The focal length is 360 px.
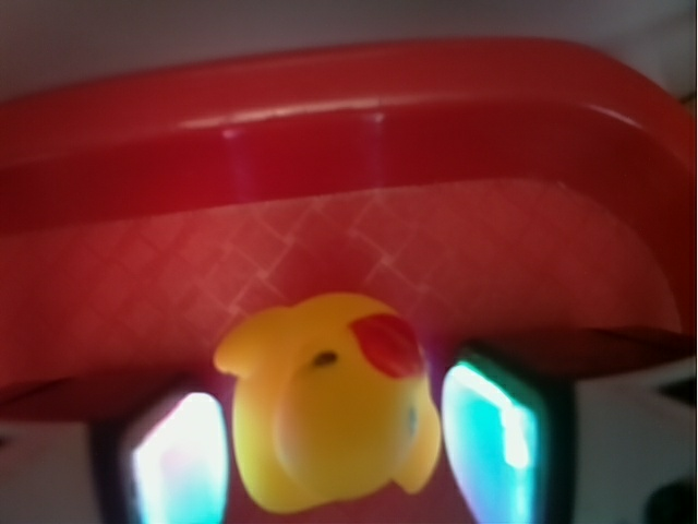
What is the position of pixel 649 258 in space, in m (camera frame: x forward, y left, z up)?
(0.060, -0.057, 0.002)

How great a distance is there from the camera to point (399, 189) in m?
0.06

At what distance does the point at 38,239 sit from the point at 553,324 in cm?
8.8

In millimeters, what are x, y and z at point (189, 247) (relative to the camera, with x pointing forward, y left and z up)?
(59, 23, 3)

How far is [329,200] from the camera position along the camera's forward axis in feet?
0.19

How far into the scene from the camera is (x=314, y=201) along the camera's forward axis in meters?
0.06

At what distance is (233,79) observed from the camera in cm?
4.9

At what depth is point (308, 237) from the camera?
0.06 m

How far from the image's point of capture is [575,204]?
0.06 m

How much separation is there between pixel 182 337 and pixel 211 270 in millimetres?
13

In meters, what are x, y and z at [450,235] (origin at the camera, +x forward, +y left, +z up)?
(0.057, -0.019, 0.005)

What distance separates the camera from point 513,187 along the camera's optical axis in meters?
0.06

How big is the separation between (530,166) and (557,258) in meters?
0.02

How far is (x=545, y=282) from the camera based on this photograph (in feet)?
0.19

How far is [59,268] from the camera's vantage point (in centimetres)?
5.8
